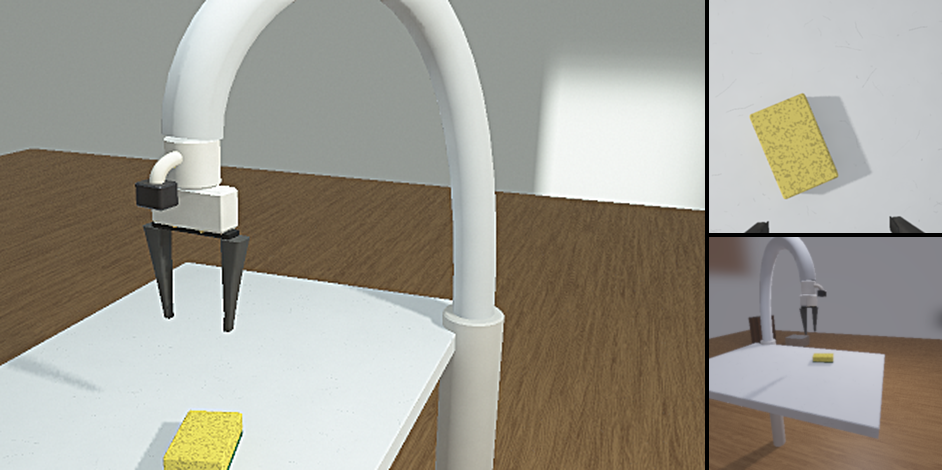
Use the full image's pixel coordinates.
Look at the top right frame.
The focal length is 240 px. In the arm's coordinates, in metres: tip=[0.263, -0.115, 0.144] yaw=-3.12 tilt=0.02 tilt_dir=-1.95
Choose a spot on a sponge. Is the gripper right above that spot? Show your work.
Sponge: at (794, 146)
Spot straight below the gripper: (827, 181)
Gap right in the picture: about -0.032 m
Gap up in the picture: about 0.042 m
Picture right, in the arm's axes = (cos(yaw), sin(yaw)) = (cos(-3.12), sin(-3.12)) = (-1.000, -0.022)
Picture up, in the arm's axes = (-sin(yaw), cos(yaw)) = (0.022, -1.000)
Move = gap right * picture right + gap up * picture up = -0.032 * (-1.000, -0.022) + 0.042 * (0.022, -1.000) = (0.033, -0.041) m
Goal = tip + move = (0.263, -0.115) + (0.033, -0.041) = (0.296, -0.156) m
Length of the move = sqrt(0.033^2 + (-0.041)^2) = 0.053 m
Lined up (within 0.02 m)? 0.053 >= 0.02, so no
